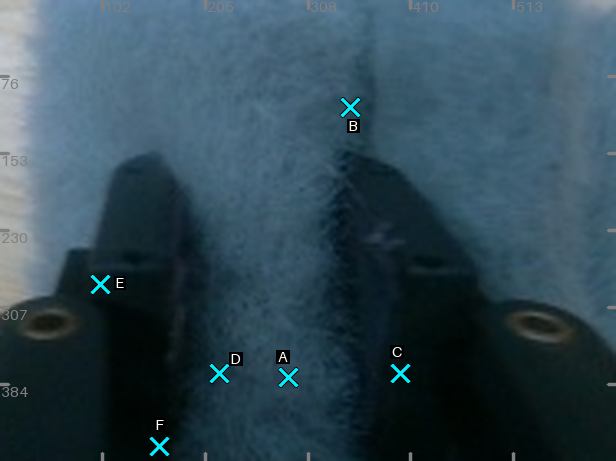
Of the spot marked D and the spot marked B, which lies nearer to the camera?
spot marked D
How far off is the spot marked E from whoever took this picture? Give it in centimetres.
7.4
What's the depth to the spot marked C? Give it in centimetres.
8.1
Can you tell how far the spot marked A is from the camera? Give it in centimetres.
9.5
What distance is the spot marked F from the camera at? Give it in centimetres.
8.1
